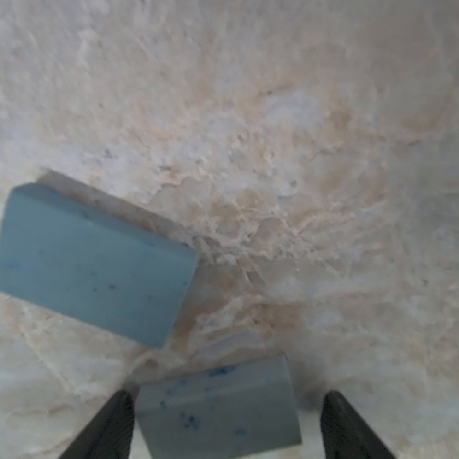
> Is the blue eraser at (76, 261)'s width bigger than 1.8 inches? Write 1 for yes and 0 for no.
0
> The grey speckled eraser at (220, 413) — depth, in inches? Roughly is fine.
3 inches
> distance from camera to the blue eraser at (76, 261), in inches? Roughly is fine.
3 inches
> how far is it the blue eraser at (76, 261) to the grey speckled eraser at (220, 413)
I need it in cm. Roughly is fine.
5 centimetres
